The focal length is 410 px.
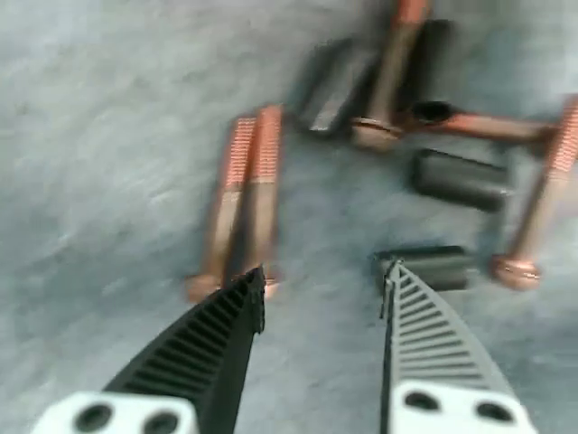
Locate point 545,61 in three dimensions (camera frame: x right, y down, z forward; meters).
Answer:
(0.101, -0.062, 0.161)

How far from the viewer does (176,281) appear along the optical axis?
0.173 m

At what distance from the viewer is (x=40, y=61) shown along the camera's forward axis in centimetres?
16.8

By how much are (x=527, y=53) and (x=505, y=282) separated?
3.58 inches

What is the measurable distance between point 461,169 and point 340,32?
72mm

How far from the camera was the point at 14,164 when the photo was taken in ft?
0.564

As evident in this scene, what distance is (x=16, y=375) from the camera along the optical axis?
17.9 cm

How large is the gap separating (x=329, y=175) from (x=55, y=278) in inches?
4.90

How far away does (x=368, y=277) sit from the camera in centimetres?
17.1

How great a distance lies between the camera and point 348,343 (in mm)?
173

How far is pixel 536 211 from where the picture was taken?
0.154 metres

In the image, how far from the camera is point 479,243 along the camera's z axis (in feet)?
0.554

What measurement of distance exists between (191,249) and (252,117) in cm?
6.0

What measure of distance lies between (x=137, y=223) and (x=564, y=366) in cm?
19.0

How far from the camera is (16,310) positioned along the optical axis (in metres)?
0.177

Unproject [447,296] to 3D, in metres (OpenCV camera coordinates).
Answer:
(0.066, 0.033, 0.171)

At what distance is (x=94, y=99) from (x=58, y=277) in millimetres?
76

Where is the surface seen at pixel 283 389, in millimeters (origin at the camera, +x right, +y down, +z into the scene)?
(-3, 73, 175)
